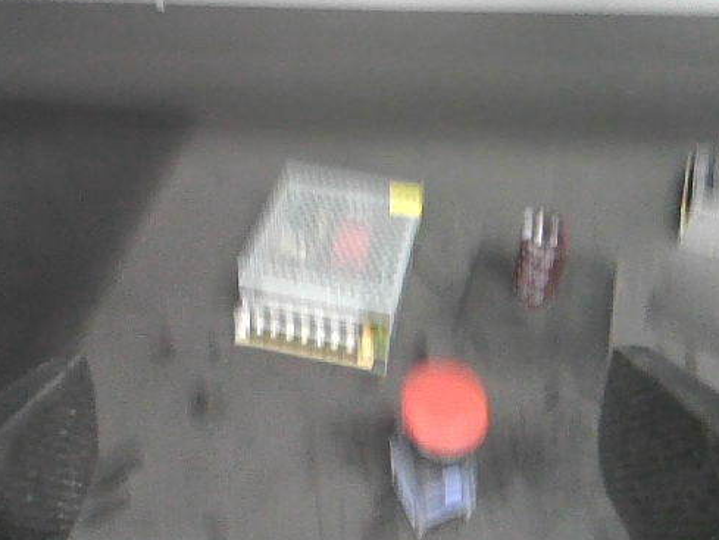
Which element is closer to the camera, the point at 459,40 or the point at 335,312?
the point at 335,312

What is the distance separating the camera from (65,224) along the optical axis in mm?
527

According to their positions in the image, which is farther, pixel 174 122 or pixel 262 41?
pixel 262 41

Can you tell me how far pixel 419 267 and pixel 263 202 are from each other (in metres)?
0.13

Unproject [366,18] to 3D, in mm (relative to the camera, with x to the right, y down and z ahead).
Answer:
(8, -282, 801)

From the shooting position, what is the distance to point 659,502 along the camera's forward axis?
9.4 cm

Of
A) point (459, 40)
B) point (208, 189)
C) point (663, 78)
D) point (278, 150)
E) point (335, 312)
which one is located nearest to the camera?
point (335, 312)

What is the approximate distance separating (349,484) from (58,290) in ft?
0.77

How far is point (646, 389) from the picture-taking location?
9.7 cm

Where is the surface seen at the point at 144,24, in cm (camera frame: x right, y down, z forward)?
(-23.2, -26.5, 76.9)

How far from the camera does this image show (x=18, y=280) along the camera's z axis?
48.6 centimetres

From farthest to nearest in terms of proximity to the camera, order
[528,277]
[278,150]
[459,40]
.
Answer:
1. [459,40]
2. [278,150]
3. [528,277]

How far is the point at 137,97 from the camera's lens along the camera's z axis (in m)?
0.66

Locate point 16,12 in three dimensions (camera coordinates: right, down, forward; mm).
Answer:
(-374, -281, 779)

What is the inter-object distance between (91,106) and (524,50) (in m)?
0.43

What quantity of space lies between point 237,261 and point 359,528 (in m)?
0.21

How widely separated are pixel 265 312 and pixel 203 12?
0.49m

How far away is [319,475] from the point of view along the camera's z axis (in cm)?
39.1

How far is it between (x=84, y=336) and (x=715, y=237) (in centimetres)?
43.0

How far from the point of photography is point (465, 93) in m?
0.68

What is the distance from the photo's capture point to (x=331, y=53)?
73.3cm

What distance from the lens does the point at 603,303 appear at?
1.602 ft

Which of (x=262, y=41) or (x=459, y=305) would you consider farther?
(x=262, y=41)
